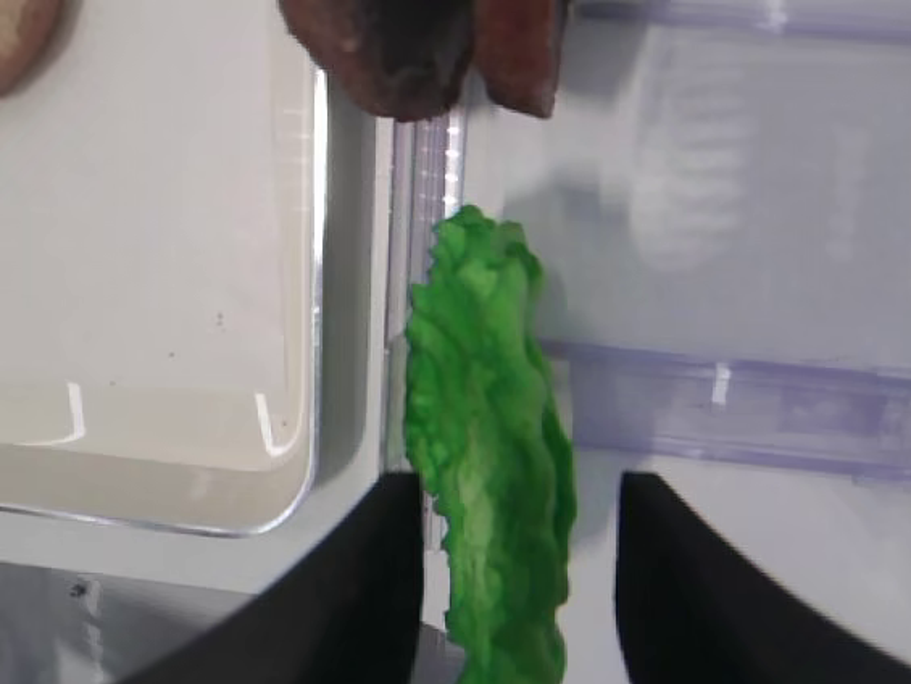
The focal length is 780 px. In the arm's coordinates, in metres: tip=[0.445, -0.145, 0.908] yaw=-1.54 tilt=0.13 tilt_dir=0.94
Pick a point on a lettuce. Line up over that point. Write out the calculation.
Lettuce: pixel (492, 534)
Where the gripper would land: (541, 408)
Offset right in the picture ≈ -0.009 m
Offset up in the picture ≈ -0.024 m
Picture right, in the arm's axes = (cos(yaw), sin(yaw)) = (cos(-1.54), sin(-1.54)) = (0.031, -1.000)
Picture up, in the arm's axes = (-sin(yaw), cos(yaw)) = (1.000, 0.031)
Move = offset right × picture right + offset up × picture up = -0.009 × (0.031, -1.000) + (-0.024) × (1.000, 0.031) = (-0.024, 0.008) m
Goal = tip + move = (0.445, -0.145) + (-0.024, 0.008) = (0.421, -0.137) m
Distance to move = √((-0.024)² + 0.008²) = 0.025 m
Lined up before the move (within 0.02 m)? 0.025 ≥ 0.02, so no
